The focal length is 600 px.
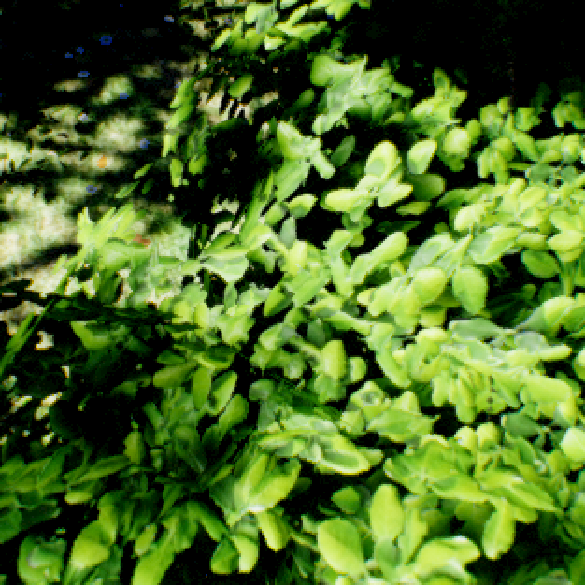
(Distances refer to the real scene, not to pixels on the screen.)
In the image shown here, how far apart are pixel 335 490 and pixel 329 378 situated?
20 cm

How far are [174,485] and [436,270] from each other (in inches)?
21.6

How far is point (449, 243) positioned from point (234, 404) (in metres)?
0.45

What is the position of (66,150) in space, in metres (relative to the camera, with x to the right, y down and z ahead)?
(-1.54, -0.97, 3.87)

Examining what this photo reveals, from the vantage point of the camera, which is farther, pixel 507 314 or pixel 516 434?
pixel 507 314

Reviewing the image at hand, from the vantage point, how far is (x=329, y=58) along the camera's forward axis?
1.03 meters

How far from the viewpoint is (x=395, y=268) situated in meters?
1.14

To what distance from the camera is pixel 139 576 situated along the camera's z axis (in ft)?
2.52

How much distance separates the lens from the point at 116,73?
4312 mm

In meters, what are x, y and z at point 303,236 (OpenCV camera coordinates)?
(0.02, -0.13, 1.31)

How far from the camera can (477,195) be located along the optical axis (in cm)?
139

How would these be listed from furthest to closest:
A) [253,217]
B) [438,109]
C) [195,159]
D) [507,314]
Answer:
[195,159] → [438,109] → [507,314] → [253,217]

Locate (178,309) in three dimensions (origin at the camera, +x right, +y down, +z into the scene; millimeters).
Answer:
(-197, 24, 1020)

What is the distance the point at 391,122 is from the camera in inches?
54.2

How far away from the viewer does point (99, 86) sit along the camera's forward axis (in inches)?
166

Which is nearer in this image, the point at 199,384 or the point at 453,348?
the point at 199,384

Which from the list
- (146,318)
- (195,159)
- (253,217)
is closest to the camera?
(146,318)

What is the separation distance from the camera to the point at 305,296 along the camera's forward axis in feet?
3.53

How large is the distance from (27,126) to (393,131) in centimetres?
338

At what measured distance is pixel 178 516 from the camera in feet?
2.71

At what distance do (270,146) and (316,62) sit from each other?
193mm

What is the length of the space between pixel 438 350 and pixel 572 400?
266 mm

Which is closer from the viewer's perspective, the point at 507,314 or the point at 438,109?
the point at 507,314
